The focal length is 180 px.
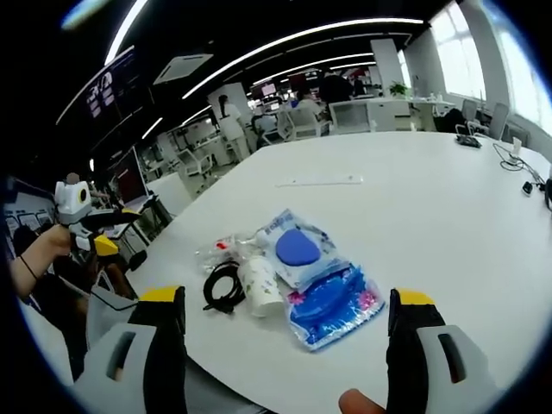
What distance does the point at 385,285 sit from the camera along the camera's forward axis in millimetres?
245

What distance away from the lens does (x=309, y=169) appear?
2.276 feet

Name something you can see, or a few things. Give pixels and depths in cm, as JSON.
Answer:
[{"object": "bottle", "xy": [220, 250], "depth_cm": 36.8}, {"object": "thin white strip", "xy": [320, 181], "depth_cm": 58.9}]

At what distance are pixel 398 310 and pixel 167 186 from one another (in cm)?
230.7

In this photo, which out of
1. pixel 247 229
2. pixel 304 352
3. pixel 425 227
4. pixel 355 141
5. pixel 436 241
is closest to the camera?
pixel 304 352

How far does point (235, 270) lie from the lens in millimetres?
368

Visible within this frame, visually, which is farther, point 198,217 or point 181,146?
point 181,146

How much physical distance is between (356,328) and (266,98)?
401.9 cm

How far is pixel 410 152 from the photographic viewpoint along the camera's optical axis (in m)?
0.584

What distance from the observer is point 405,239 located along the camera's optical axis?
300 mm

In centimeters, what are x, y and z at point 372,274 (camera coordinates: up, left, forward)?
(-10.9, -14.9, 27.2)

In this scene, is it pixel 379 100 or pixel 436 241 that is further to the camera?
pixel 379 100

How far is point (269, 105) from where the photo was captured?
3387mm

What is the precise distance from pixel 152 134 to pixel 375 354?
6.254 m

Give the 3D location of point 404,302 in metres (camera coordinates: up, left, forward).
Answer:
(-0.049, -0.064, 0.073)

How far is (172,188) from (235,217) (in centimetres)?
180.8

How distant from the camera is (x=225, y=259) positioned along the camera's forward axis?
373 millimetres

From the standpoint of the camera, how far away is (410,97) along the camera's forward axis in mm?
2261
